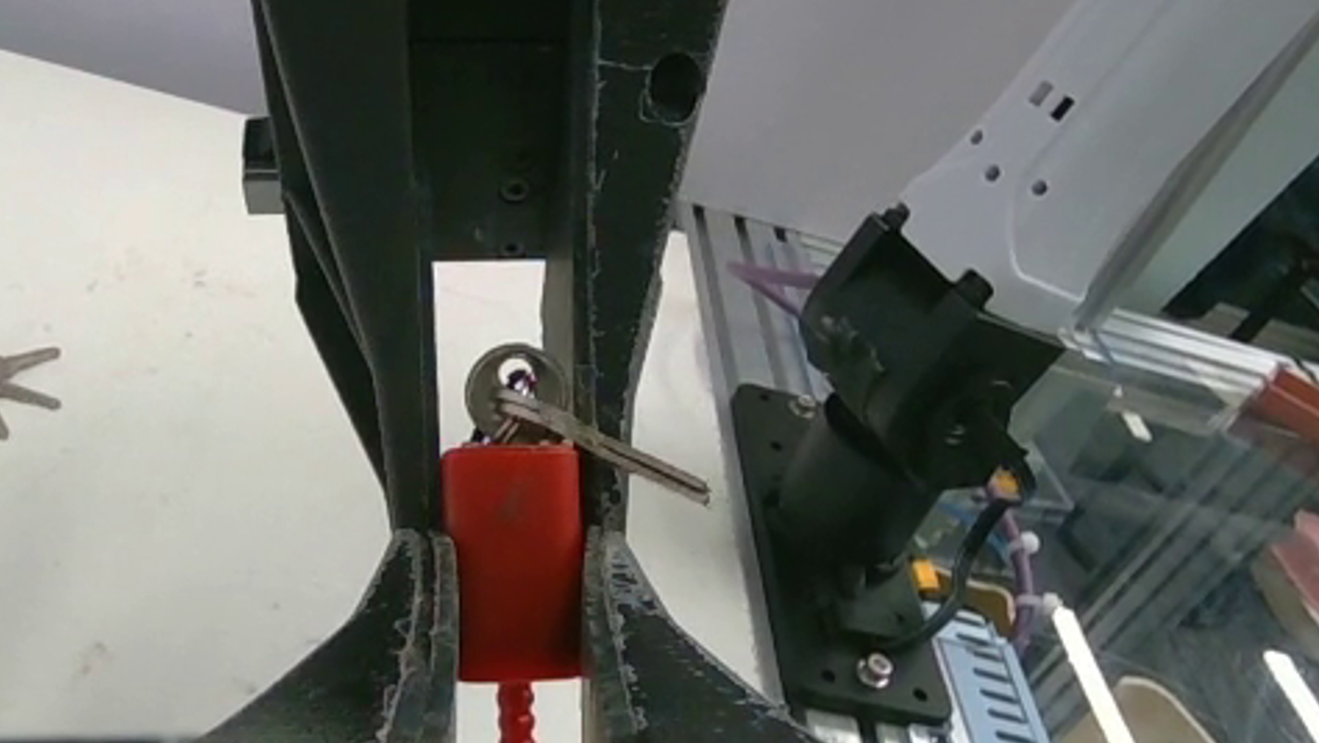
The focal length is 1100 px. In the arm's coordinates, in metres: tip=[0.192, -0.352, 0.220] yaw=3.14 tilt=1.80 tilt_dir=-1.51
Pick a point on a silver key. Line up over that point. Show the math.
Silver key: at (518, 407)
Where the gripper would land: (530, 557)
Offset right in the picture ≈ -0.006 m
Offset up in the picture ≈ 0.012 m
Picture right, in the arm's axes = (cos(yaw), sin(yaw)) = (cos(3.14), sin(3.14)) = (-1.000, 0.002)
Picture up, in the arm's axes = (-sin(yaw), cos(yaw)) = (-0.002, -1.000)
Move = offset right * picture right + offset up * picture up = -0.006 * (-1.000, 0.002) + 0.012 * (-0.002, -1.000) = (0.006, -0.012) m
New position = tip + move = (0.192, -0.352) + (0.006, -0.012) = (0.198, -0.364) m
Distance to move = sqrt(0.006^2 + (-0.012)^2) = 0.013 m
Already lined up (within 0.02 m)? 0.013 < 0.02, so yes
